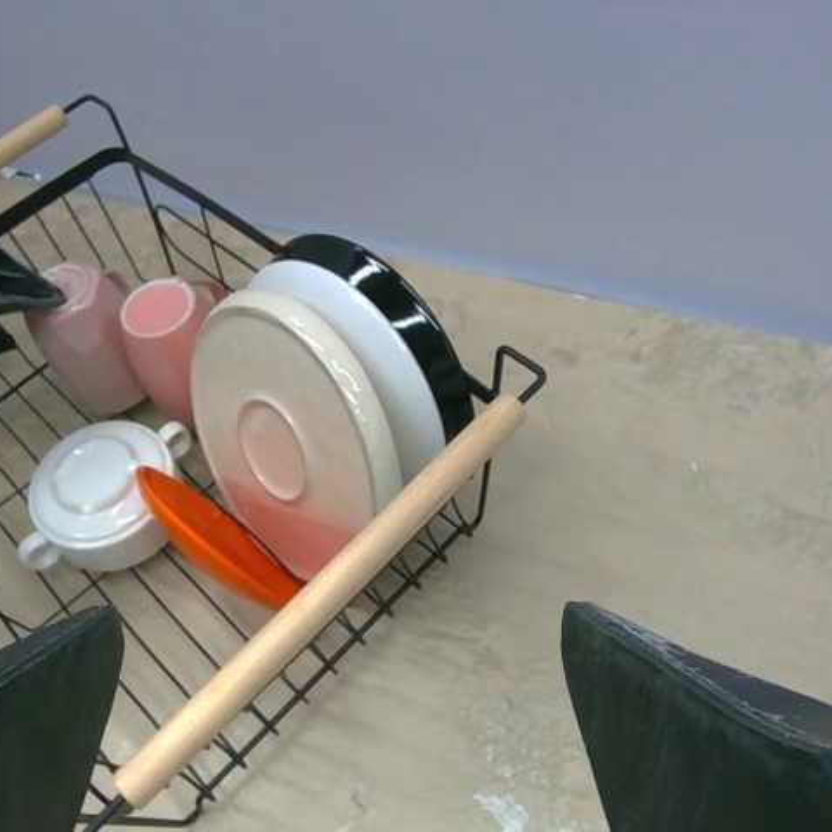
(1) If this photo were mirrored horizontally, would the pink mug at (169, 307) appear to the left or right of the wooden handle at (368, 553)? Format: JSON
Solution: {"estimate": "right"}
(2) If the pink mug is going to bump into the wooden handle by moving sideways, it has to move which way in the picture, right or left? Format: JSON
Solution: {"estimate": "right"}
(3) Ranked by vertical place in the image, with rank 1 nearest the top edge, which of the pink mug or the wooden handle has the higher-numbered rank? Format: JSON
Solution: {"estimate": "the wooden handle"}
